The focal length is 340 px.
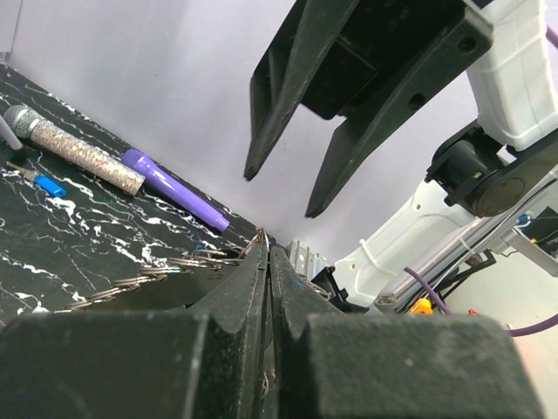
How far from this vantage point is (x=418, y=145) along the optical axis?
0.681 m

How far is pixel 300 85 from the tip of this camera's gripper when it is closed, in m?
0.082

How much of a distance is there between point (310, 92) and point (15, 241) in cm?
41.5

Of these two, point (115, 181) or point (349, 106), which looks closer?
point (349, 106)

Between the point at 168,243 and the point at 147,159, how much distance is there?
0.175 metres

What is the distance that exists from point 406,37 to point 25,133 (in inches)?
23.25

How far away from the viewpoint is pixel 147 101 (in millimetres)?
714

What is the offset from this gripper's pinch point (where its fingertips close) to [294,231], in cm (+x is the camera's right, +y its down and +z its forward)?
(5.3, 2.8, 66.5)

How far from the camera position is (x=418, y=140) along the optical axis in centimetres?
67.8

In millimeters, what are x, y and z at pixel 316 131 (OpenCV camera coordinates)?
(90, -164, 692)

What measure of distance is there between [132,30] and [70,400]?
2.545 feet

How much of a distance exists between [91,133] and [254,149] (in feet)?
2.075

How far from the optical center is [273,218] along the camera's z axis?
2.619 feet

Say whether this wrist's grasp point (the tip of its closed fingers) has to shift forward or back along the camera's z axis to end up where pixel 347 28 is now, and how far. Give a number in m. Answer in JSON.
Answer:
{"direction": "forward", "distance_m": 0.029}

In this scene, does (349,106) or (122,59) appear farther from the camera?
(122,59)

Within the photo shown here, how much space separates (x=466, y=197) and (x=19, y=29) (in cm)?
88.7

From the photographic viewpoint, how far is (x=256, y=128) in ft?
0.619

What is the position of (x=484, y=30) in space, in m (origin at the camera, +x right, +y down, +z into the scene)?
(0.098, -0.084, 0.156)

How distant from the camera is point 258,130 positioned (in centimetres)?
18.8

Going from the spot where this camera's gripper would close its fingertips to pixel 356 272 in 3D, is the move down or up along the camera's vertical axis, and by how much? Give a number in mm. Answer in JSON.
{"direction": "down", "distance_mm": 69}

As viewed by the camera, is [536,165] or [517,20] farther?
[536,165]

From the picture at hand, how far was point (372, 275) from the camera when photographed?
479mm

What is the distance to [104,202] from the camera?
0.556 metres

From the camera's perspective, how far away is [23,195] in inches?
18.72

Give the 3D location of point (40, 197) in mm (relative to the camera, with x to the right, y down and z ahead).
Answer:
(-336, -21, 490)

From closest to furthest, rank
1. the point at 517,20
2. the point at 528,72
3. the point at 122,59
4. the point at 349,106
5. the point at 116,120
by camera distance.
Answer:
the point at 349,106 → the point at 517,20 → the point at 528,72 → the point at 122,59 → the point at 116,120

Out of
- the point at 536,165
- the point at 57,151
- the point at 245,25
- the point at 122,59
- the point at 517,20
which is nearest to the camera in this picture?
the point at 517,20
